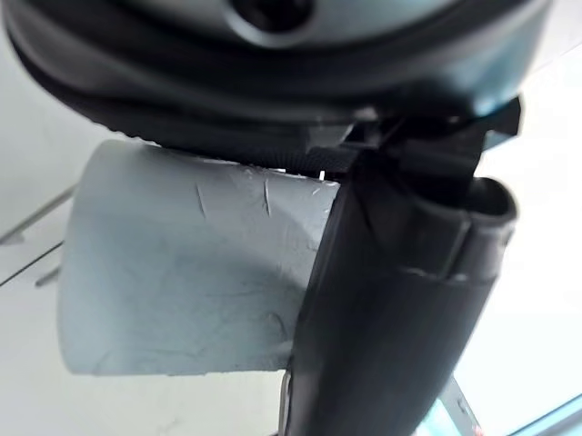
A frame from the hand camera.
Along the optical axis, the spot at x=522, y=294 is offset behind the spot at x=188, y=163 by 24.6 inches.
Out of the spot at x=203, y=69 and the spot at x=208, y=145, the one further from the camera is the spot at x=208, y=145.
The distance from the camera to the spot at x=344, y=237 comes out to 2.3 inches.
